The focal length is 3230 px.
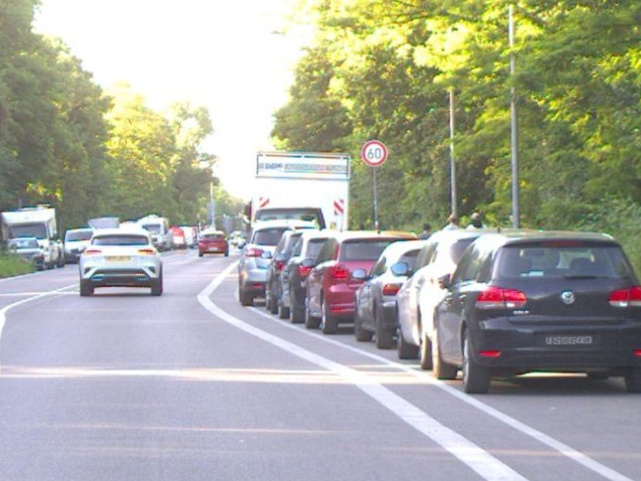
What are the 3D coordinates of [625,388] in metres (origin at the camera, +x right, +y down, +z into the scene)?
(2.79, 1.35, 29.60)

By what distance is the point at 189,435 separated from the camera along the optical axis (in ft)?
76.9

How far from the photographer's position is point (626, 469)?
2019cm

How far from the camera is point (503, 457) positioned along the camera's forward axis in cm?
2129

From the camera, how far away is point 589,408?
26673 mm

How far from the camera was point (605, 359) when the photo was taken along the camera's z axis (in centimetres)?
2906

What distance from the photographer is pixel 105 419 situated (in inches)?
991

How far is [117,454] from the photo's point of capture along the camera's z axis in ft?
70.2

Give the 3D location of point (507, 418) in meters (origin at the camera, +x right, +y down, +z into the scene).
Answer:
(1.47, 1.39, 25.36)

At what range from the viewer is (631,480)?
1947 cm

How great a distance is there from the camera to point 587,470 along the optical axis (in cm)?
2033
